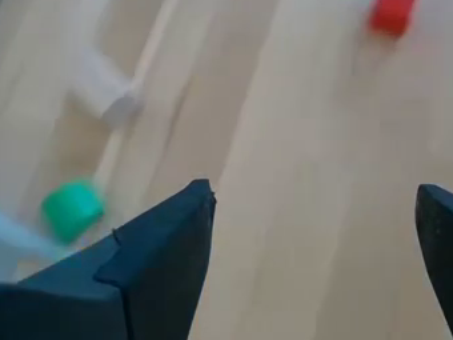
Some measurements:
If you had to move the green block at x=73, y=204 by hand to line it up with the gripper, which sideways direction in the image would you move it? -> right
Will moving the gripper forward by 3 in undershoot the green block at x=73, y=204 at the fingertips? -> Yes
